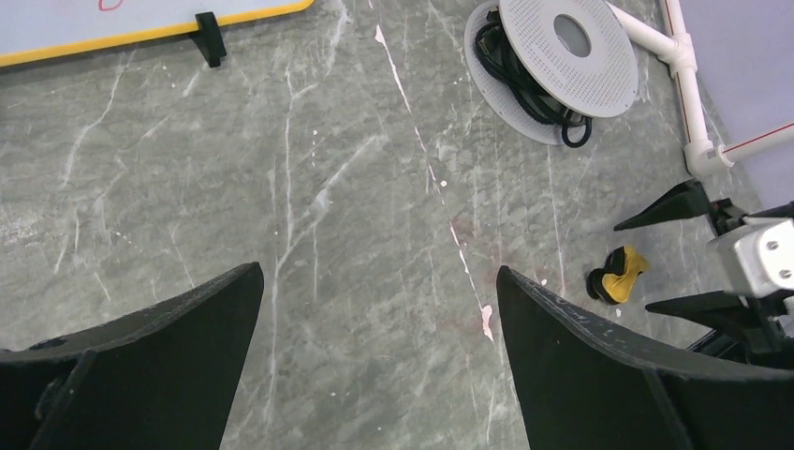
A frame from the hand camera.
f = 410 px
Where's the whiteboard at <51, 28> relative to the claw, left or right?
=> left
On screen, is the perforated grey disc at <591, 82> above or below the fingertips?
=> above
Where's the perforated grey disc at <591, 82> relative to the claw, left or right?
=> right
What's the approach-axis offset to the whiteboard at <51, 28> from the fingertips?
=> about 17.3 cm
